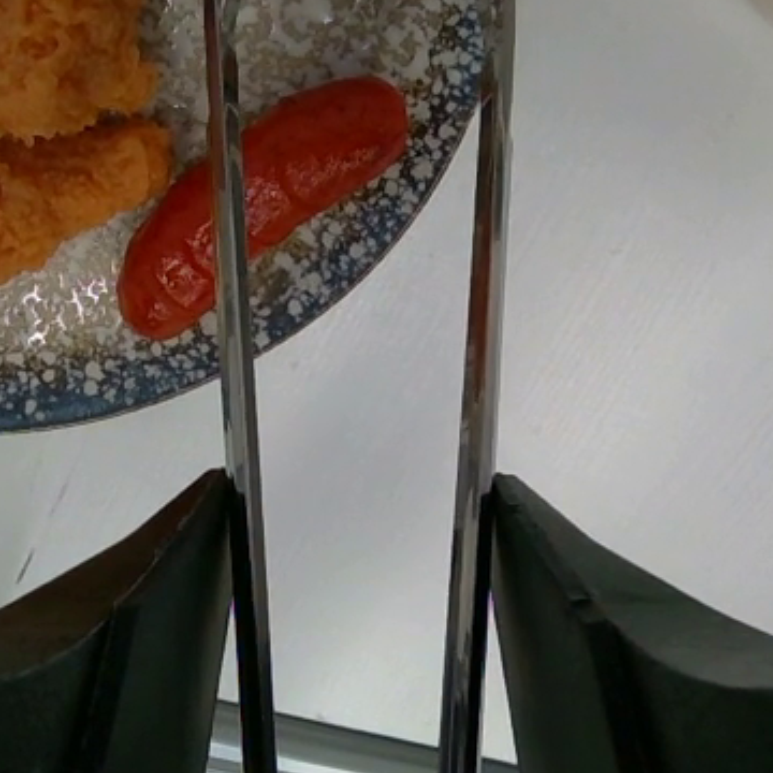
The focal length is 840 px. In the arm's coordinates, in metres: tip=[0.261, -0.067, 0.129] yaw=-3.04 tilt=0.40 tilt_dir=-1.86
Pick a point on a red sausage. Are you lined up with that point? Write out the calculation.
Red sausage: at (327, 140)
Going straight down, the gripper lands at: (313, 282)
Gap right in the picture ≈ 0.002 m
Gap up in the picture ≈ 0.044 m
Picture right, in the arm's axes = (cos(yaw), sin(yaw)) = (cos(-3.04), sin(-3.04)) = (-0.995, -0.101)
Picture up, in the arm's axes = (-sin(yaw), cos(yaw)) = (0.101, -0.995)
Move = gap right * picture right + gap up * picture up = 0.002 * (-0.995, -0.101) + 0.044 * (0.101, -0.995) = (0.002, -0.044) m
New position = tip + move = (0.261, -0.067) + (0.002, -0.044) = (0.263, -0.111) m
Distance to move = sqrt(0.002^2 + (-0.044)^2) = 0.044 m
Lined up (within 0.02 m)? 0.044 >= 0.02, so no
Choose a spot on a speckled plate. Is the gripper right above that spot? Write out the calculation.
Speckled plate: at (26, 355)
Going straight down, the gripper lands at: (313, 282)
Gap right in the picture ≈ -0.084 m
Gap up in the picture ≈ -0.022 m
Picture right, in the arm's axes = (cos(yaw), sin(yaw)) = (cos(-3.04), sin(-3.04)) = (-0.995, -0.101)
Picture up, in the arm's axes = (-sin(yaw), cos(yaw)) = (0.101, -0.995)
Move = gap right * picture right + gap up * picture up = -0.084 * (-0.995, -0.101) + (-0.022) * (0.101, -0.995) = (0.081, 0.030) m
New position = tip + move = (0.261, -0.067) + (0.081, 0.030) = (0.342, -0.037) m
Distance to move = sqrt(0.081^2 + 0.030^2) = 0.086 m
Lined up (within 0.02 m)? 0.086 >= 0.02, so no
